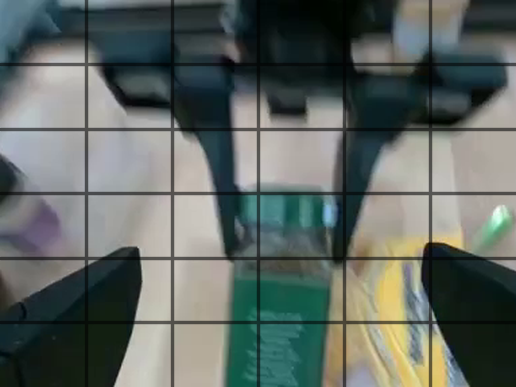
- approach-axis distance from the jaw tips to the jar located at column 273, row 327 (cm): 5.1
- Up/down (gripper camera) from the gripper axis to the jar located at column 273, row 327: down
